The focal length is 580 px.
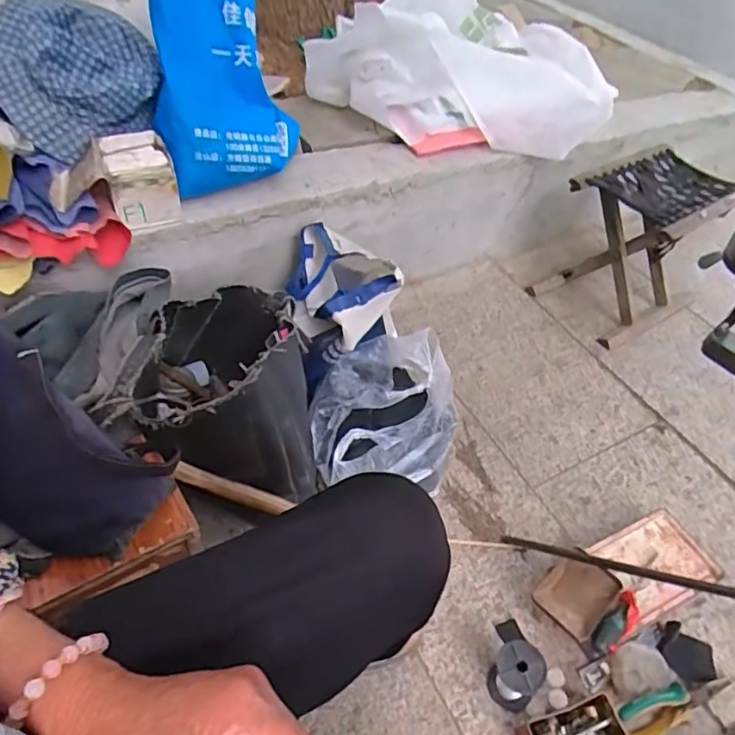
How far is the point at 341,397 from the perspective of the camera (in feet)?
3.105

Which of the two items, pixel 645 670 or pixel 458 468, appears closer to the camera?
pixel 645 670

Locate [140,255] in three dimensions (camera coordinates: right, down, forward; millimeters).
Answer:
(-400, -198, 1034)

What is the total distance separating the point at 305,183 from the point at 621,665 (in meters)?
0.932

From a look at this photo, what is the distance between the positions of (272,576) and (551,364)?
0.904m

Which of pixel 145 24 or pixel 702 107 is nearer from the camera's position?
pixel 145 24

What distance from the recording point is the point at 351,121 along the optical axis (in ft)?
4.242

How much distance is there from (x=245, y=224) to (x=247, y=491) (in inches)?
20.73

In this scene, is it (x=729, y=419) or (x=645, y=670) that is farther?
(x=729, y=419)

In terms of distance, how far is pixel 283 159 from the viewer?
1.095 metres

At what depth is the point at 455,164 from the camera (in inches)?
46.06

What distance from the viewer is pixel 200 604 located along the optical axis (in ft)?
1.207

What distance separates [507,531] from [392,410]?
0.870 feet

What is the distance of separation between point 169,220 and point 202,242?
73mm

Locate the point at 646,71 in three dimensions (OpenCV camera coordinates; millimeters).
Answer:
(757, -801, 1581)

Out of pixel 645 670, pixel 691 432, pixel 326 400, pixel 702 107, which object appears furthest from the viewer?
pixel 702 107

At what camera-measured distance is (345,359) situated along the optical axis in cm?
96.5

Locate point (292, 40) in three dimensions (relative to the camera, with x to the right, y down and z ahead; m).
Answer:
(-0.263, -1.150, 2.061)

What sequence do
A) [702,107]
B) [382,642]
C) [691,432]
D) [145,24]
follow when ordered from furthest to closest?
[702,107], [145,24], [691,432], [382,642]

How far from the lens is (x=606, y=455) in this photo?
101.2cm

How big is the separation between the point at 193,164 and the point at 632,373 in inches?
35.89

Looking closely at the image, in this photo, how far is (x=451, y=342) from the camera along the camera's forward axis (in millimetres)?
1206

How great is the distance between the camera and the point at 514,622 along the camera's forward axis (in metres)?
0.814
